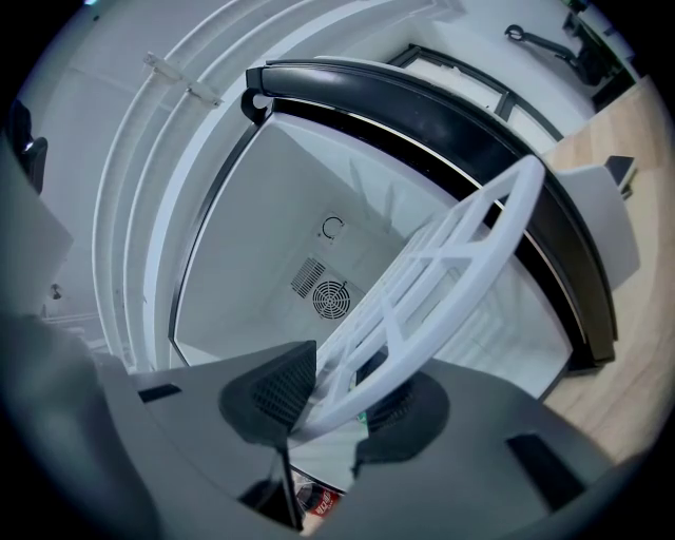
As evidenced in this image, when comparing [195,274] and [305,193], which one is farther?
[305,193]

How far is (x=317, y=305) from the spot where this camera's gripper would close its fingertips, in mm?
227

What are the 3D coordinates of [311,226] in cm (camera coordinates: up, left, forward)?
(8.2, 5.5, 32.9)

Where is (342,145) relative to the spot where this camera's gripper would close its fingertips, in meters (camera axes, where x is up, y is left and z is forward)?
(0.147, -0.011, 0.001)

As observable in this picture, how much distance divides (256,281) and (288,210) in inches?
6.14

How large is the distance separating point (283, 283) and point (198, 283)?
7.45 inches

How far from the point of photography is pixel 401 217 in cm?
16.3

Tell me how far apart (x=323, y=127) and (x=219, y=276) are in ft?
0.773

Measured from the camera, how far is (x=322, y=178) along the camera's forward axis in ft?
0.715

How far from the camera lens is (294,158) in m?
0.171

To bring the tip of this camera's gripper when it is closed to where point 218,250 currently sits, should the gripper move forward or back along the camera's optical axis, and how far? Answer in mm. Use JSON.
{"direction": "forward", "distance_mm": 76}

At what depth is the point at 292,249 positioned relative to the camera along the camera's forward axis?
336 millimetres

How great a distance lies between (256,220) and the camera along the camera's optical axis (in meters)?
0.206

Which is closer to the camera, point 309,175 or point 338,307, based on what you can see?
point 309,175

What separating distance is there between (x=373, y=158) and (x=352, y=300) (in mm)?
256

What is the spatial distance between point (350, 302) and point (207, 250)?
0.256 meters

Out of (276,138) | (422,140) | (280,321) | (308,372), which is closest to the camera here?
(422,140)

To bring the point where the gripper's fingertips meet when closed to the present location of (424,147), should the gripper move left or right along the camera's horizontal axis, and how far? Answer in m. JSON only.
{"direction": "right", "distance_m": 0.061}

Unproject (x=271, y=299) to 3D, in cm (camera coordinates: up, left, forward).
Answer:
(-8.3, 16.1, 36.7)

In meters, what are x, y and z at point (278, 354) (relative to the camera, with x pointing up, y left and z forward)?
(-0.048, 0.031, 0.076)

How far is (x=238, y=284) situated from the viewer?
0.837 ft

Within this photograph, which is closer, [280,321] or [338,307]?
[338,307]

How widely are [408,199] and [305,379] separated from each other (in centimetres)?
15.3

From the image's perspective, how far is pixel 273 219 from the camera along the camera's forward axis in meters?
0.232

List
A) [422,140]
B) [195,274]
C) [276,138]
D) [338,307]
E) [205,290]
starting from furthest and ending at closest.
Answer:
1. [338,307]
2. [205,290]
3. [195,274]
4. [276,138]
5. [422,140]

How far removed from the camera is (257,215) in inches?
7.92

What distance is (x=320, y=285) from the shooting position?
1.081 feet
